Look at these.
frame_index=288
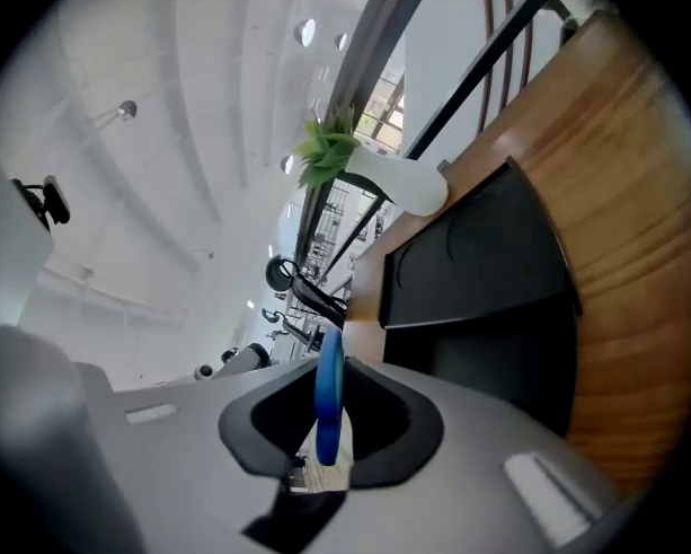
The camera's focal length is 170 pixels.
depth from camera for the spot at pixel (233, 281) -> From the lens, the spot at pixel (233, 281) is about 4.59 metres away.
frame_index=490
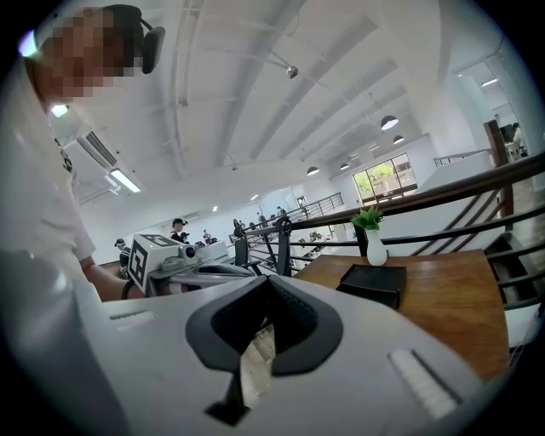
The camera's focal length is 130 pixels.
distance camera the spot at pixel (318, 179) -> The depth of the spot at pixel (318, 179) is 6.54 metres.
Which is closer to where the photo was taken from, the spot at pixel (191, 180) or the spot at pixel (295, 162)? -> Looking at the spot at pixel (191, 180) and the spot at pixel (295, 162), what sits nearer the lens is the spot at pixel (191, 180).
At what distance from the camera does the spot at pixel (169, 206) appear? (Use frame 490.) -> The spot at pixel (169, 206) appears at a camera distance of 4.39 metres.
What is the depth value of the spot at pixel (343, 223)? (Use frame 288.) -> The spot at pixel (343, 223) has a depth from the camera of 6.06 metres.
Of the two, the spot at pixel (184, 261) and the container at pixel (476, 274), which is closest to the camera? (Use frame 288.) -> Of the container at pixel (476, 274) and the spot at pixel (184, 261), the one nearer the lens is the container at pixel (476, 274).
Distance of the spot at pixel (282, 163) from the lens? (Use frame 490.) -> The depth of the spot at pixel (282, 163) is 5.97 metres.
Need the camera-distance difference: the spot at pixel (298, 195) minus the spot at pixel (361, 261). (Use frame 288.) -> The spot at pixel (298, 195) is farther from the camera than the spot at pixel (361, 261) by 4.63 metres.
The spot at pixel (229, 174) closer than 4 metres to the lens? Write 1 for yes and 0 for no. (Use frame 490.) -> 0
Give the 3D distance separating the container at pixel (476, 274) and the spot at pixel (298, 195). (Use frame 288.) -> The segment joining the container at pixel (476, 274) and the spot at pixel (298, 195) has a length of 6.14 metres.
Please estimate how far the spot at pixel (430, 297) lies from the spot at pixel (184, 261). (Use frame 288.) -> The distance from the spot at pixel (430, 297) to the spot at pixel (184, 261) is 5.12 metres.
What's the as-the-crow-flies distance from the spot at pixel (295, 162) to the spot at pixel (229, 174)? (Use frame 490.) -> Measured in 3D, the distance from the spot at pixel (295, 162) to the spot at pixel (229, 174) is 3.28 metres.
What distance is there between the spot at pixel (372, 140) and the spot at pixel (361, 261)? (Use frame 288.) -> Straight-line distance, the spot at pixel (372, 140) to the spot at pixel (361, 261): 6.97 metres.
